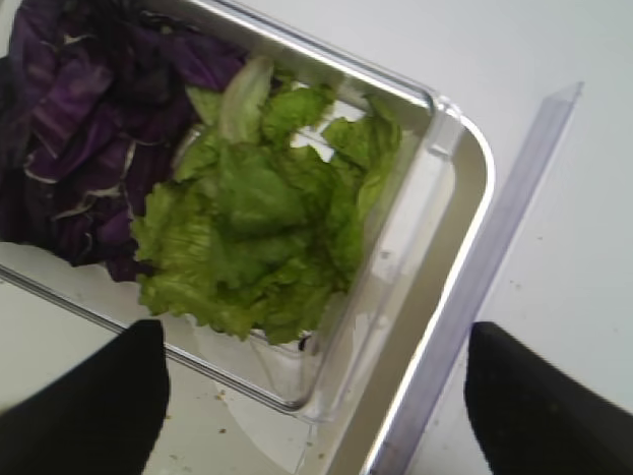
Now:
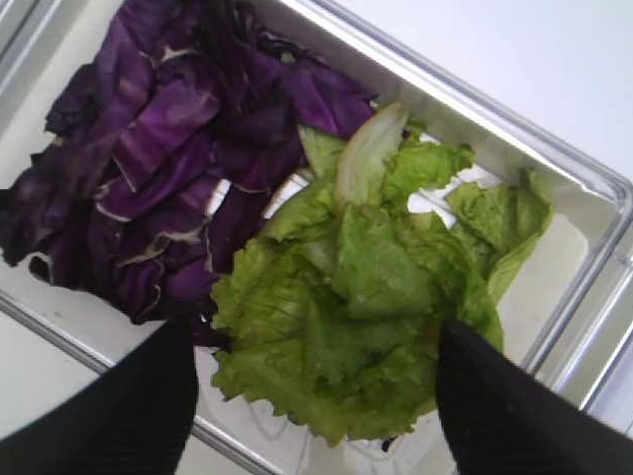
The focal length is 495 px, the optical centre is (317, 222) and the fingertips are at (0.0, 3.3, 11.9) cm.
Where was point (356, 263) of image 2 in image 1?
[235, 187]
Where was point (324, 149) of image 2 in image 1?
[210, 103]
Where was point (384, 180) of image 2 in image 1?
[261, 122]
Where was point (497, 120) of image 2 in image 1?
[340, 61]
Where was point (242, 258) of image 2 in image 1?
[151, 201]
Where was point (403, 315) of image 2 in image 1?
[285, 228]
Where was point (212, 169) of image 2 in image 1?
[120, 133]
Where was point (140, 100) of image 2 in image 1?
[48, 81]
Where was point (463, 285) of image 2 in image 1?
[330, 197]
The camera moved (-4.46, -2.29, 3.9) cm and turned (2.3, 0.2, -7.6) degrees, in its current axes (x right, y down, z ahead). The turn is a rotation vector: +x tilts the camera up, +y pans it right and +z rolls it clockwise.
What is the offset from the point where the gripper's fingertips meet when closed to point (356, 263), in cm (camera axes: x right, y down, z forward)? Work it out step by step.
Match in image 1: (235, 187)
Lens distortion: small
Without the rotation = (235, 187) rotated by (-2.3, -0.2, 7.6) degrees = (237, 196)
Disparity in x = 237 - 356 = -119 px
Pixels from centre = 237 - 317 = -80 px
Depth = (focal length * move right - pixels from centre * move ahead) / disparity = (495 * (-4.46) - (-80) * 3.9) / (-119) = (-2207.7 - (-312)) / (-119) = -1895.7 / (-119) = 15.9 cm
Right of the camera = (x - centre x) * depth / focal length = (356 - 317) * 15.9 / 495 = 1.3 cm
Down from the camera = (y - centre y) * depth / focal length = (263 - 222) * 15.9 / 495 = 1.3 cm
From the fingertips = (right, down, depth) - fingertips = (1.3, 1.3, 15.9) - (0.0, 3.3, 11.9) = (1.3, -2.0, 4.0) cm
Is that point where the fingertips would close? no
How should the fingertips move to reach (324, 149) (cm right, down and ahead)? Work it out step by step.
Match in image 1: (210, 103)
Lens distortion: small
Without the rotation = (210, 103) rotated by (-2.3, -0.2, 7.6) degrees = (224, 111)
Disparity in x = 224 - 324 = -100 px
Pixels from centre = 224 - 317 = -93 px
Depth = (focal length * move right - pixels from centre * move ahead) / disparity = (495 * (-4.46) - (-93) * 3.9) / (-100) = (-2207.7 - (-362.7)) / (-100) = -1845 / (-100) = 18.4 cm
Right of the camera = (x - centre x) * depth / focal length = (324 - 317) * 18.4 / 495 = 0.3 cm
Down from the camera = (y - centre y) * depth / focal length = (149 - 222) * 18.4 / 495 = -2.7 cm
From the fingertips = (right, down, depth) - fingertips = (0.3, -2.7, 18.4) - (0.0, 3.3, 11.9) = (0.3, -6.0, 6.5) cm
Is that point where the fingertips would close? no
